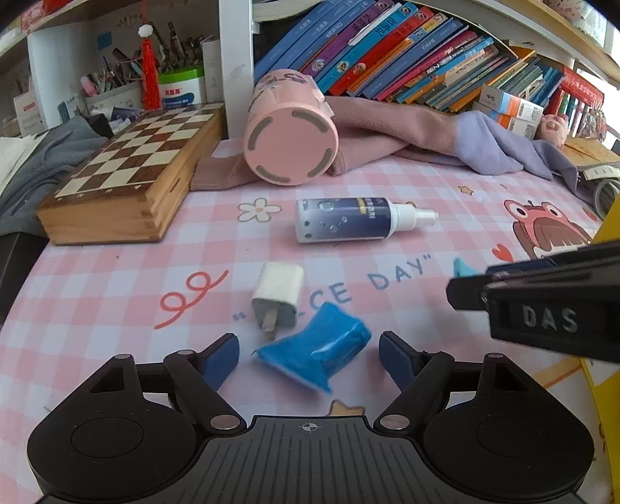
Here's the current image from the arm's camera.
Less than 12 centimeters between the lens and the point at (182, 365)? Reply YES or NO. YES
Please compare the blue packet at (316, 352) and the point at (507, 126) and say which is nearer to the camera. The blue packet at (316, 352)
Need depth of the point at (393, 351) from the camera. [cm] 12.2 centimeters
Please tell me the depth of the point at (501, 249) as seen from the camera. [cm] 23.0 centimeters
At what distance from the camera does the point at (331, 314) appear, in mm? 151 millimeters
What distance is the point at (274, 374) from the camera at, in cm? 14.8 centimeters
